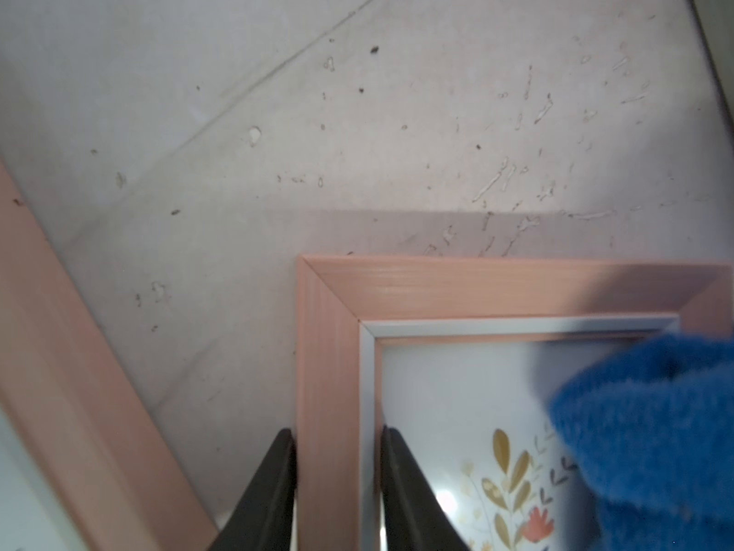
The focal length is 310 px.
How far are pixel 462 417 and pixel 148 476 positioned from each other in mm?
94

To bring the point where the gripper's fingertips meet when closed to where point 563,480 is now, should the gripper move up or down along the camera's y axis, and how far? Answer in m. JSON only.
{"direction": "down", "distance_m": 0.019}

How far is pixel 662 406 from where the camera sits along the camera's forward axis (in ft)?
0.30

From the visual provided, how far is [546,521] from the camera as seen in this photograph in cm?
11.5

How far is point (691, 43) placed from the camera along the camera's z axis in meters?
0.13

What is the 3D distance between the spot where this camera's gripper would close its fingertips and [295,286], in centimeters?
4.9

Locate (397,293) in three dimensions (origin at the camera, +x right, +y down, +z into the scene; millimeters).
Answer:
(9, 5, 94)

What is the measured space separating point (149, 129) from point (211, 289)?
0.157 feet

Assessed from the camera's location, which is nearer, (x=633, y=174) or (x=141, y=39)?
(x=141, y=39)

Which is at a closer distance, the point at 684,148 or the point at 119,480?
the point at 119,480

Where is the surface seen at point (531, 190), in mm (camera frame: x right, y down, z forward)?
(58, -28, 114)

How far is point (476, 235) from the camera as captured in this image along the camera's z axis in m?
0.11

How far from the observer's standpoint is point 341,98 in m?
0.10

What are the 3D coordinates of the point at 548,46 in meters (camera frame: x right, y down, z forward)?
(0.064, -0.077, 0.114)

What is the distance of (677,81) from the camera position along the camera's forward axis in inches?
4.98

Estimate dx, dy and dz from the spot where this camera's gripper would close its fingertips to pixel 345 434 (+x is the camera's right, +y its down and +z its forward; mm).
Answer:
(1, -7, -7)

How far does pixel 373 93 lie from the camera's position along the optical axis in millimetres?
101

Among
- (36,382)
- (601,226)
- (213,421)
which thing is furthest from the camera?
(601,226)

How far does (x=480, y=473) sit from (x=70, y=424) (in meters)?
0.12

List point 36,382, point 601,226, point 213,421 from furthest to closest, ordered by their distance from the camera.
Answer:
point 601,226, point 213,421, point 36,382

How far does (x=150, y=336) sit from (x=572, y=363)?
0.459ft

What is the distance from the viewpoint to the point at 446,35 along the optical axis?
0.11m

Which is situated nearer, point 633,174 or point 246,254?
point 246,254

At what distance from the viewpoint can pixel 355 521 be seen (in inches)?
3.42

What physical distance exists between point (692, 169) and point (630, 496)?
0.378ft

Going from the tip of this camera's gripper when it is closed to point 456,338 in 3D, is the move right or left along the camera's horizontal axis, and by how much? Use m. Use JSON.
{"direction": "right", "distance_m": 0.035}

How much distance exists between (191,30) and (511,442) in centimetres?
16.1
